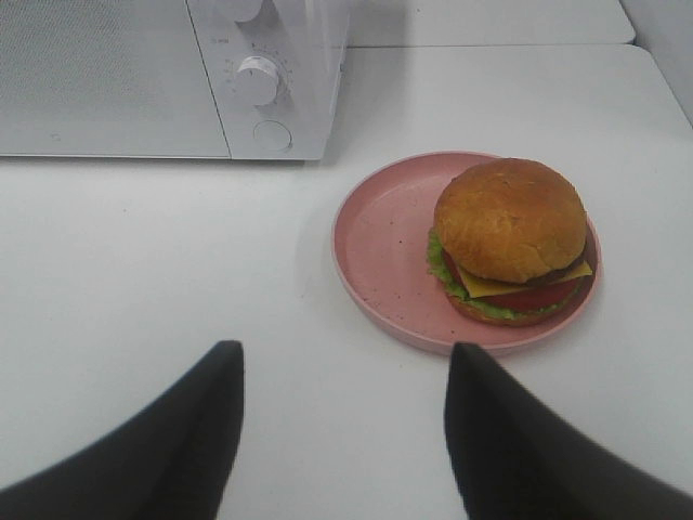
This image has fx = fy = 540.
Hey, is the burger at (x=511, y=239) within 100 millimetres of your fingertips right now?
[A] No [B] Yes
A

